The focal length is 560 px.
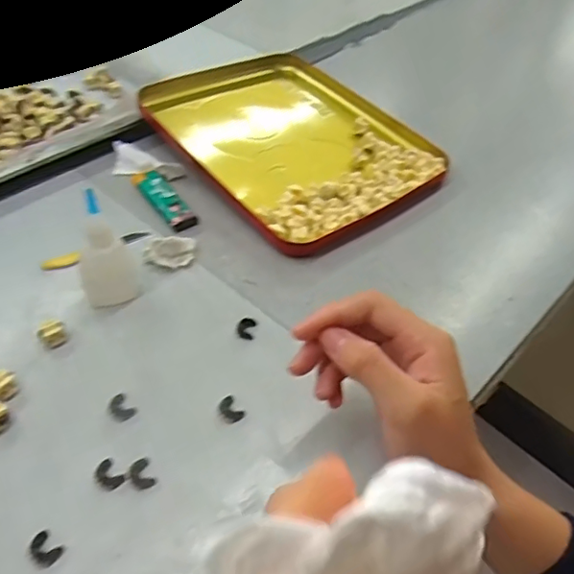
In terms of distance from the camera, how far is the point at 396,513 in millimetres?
90

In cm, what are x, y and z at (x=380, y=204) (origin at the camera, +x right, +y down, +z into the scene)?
(7.8, -6.9, 47.1)

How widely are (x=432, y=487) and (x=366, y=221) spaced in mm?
377

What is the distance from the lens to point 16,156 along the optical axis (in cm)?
47.8

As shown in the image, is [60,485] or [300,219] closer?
[60,485]

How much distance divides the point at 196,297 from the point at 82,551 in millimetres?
178

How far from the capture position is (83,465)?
0.31 m

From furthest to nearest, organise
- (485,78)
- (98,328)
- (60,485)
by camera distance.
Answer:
(485,78) > (98,328) > (60,485)

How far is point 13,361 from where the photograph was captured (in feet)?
1.18

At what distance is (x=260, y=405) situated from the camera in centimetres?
34.3

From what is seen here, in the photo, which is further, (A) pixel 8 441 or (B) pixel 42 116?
(B) pixel 42 116

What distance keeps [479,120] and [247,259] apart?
1967 millimetres

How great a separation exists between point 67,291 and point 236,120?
0.27 metres

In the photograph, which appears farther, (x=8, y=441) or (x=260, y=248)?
(x=260, y=248)

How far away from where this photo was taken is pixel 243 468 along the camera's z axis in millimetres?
316

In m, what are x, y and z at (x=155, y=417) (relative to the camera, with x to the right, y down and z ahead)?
(-0.078, 0.077, 0.335)

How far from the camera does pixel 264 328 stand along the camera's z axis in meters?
0.39

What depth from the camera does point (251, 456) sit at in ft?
1.06

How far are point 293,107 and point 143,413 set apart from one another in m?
0.37

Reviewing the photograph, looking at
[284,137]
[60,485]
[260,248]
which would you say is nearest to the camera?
[60,485]

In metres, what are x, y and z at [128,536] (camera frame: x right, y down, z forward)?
(-0.080, 0.126, 0.285)

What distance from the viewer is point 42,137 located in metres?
0.52

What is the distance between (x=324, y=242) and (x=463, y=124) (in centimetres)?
194.9
